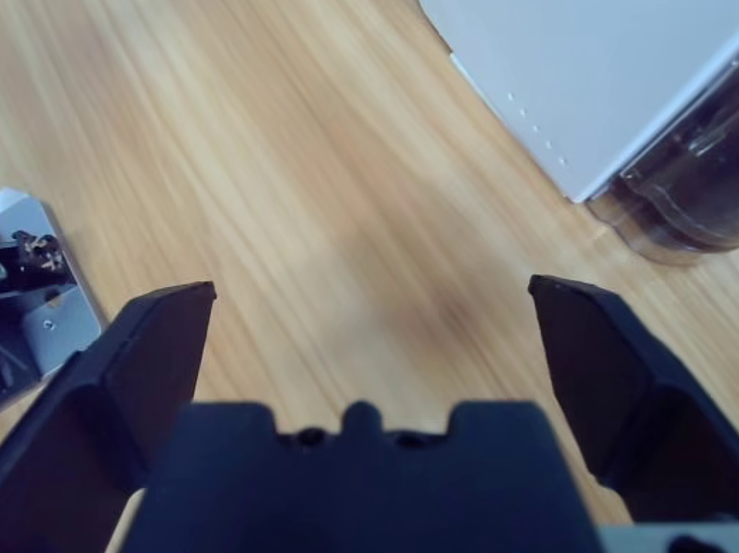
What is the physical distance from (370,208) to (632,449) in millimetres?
198

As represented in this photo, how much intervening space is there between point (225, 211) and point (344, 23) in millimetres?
149

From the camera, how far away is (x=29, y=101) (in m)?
0.285

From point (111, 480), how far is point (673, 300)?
0.890ft

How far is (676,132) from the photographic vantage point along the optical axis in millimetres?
176

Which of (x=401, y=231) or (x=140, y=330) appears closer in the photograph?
(x=140, y=330)

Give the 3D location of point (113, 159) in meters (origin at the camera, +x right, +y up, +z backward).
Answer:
(-0.164, 0.075, -0.271)

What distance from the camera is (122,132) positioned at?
0.275 metres

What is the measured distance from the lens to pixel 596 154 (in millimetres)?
211

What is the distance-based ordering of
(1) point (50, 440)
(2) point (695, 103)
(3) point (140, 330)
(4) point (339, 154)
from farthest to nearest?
(4) point (339, 154) > (2) point (695, 103) > (3) point (140, 330) > (1) point (50, 440)

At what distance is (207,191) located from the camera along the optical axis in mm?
263

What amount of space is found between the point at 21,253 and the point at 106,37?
0.173 meters

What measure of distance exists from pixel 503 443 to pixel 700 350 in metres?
0.243

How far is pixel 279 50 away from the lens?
286 mm

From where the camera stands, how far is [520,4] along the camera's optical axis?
0.203 meters

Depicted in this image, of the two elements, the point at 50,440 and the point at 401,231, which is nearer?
the point at 50,440

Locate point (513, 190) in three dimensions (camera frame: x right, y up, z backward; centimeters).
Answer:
(8.5, 5.1, -25.6)

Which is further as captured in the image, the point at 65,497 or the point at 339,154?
the point at 339,154

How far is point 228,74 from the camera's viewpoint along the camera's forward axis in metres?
0.283

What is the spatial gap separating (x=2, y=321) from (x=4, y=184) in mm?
101

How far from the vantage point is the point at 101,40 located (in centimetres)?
29.4

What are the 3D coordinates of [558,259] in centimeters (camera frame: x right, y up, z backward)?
(10.8, 1.0, -24.4)

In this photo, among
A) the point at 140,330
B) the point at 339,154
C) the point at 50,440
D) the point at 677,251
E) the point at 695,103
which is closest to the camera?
the point at 50,440
